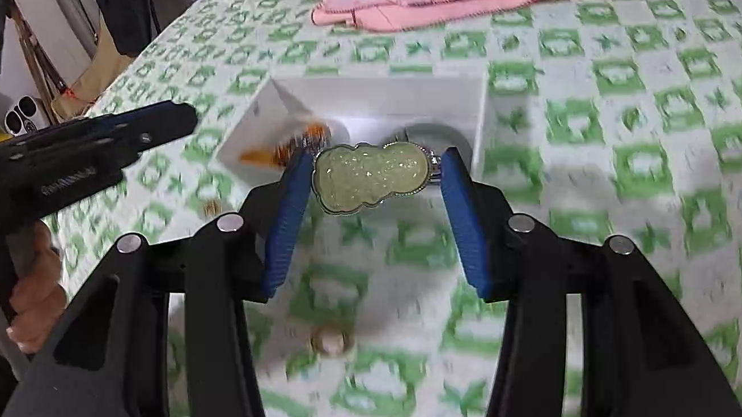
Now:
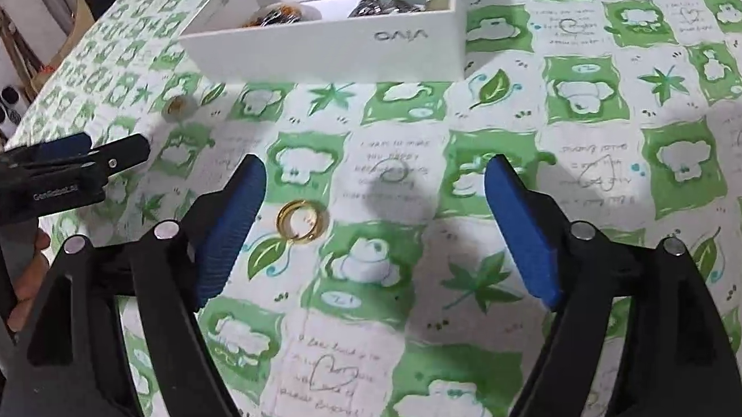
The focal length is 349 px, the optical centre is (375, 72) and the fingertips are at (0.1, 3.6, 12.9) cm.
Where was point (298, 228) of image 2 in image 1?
[328, 347]
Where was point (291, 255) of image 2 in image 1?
[322, 366]
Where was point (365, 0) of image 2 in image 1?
[392, 136]
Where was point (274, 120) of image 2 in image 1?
[306, 245]
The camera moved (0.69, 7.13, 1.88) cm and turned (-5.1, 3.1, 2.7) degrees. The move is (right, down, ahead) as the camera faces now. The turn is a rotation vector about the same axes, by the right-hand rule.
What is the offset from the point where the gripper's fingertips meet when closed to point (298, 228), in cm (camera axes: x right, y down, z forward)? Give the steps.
Match in image 1: (328, 347)
Lens distortion: too large to triangulate
Estimated depth ≈ 14.3 cm
Right of the camera ≈ -3.5 cm
Down from the camera ≈ 7.0 cm
Offset = (right, down, depth) − fingertips = (-3.5, 7.0, 14.3) − (0.1, 3.6, 12.9) = (-3.6, 3.4, 1.4) cm
Between the fingers? no
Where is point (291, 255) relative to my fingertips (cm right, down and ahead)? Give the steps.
Match in image 1: (322, 366)
Lens distortion: too large to triangulate
Estimated depth ≈ 13.4 cm
Right of the camera ≈ -3.7 cm
Down from the camera ≈ 8.0 cm
Offset = (right, down, depth) − fingertips = (-3.7, 8.0, 13.4) − (0.1, 3.6, 12.9) = (-3.8, 4.4, 0.5) cm
Between the fingers? no
